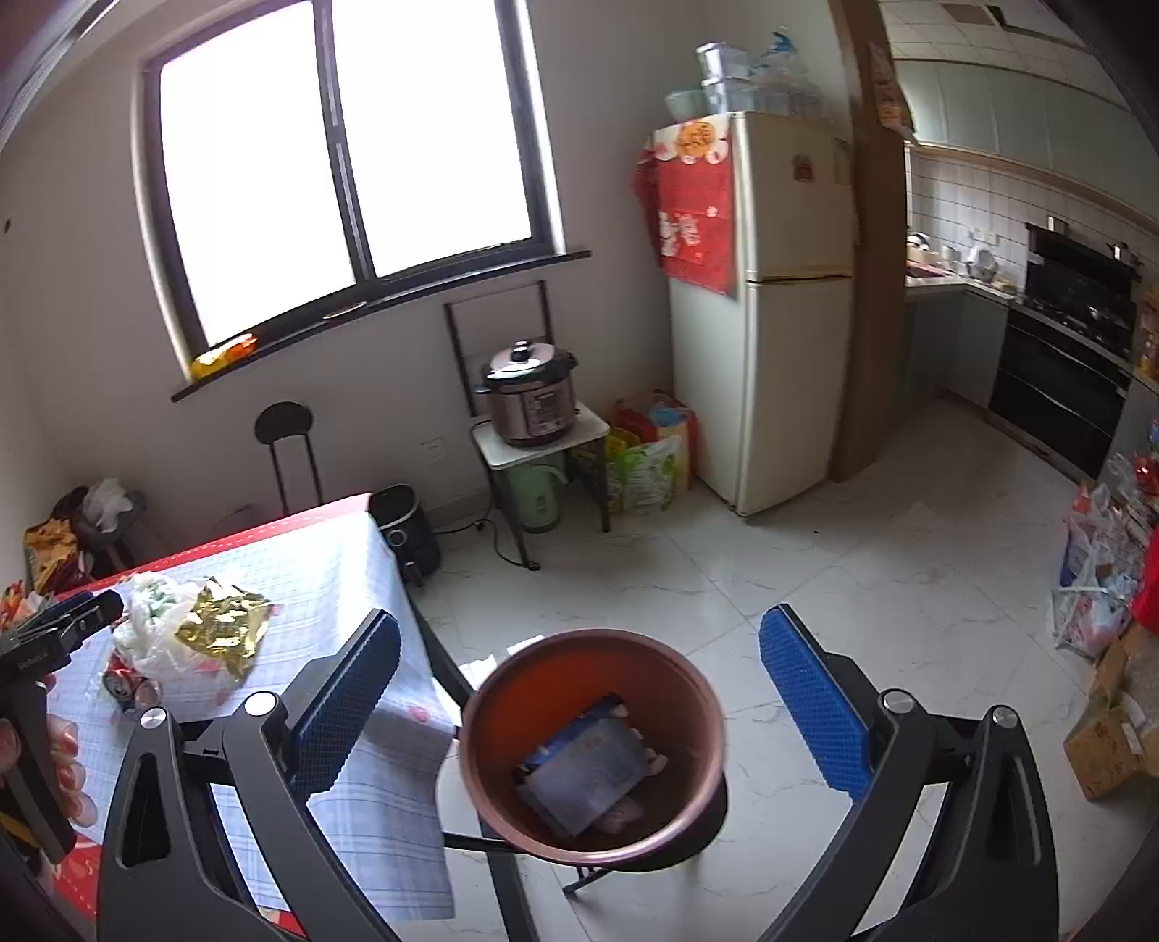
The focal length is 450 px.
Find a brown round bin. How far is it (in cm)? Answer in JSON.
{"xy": [541, 688], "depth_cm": 46.3}
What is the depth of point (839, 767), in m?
0.063
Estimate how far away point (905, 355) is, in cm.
164.2
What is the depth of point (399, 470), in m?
1.587
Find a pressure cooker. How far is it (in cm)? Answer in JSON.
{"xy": [525, 387], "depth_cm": 120.9}
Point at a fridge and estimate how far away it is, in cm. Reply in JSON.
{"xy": [758, 354], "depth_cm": 118.7}
